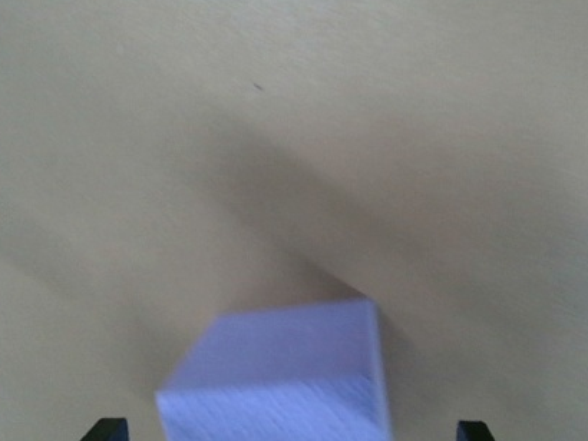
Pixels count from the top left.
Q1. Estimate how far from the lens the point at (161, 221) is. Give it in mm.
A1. 204 millimetres

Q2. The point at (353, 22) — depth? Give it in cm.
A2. 18.1 centimetres

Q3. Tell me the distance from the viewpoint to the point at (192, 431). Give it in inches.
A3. 6.1 inches

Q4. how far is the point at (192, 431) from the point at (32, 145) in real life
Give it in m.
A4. 0.118 metres

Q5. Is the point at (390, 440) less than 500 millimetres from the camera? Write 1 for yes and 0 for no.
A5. 1

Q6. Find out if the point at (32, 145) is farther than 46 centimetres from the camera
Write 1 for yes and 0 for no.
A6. 0

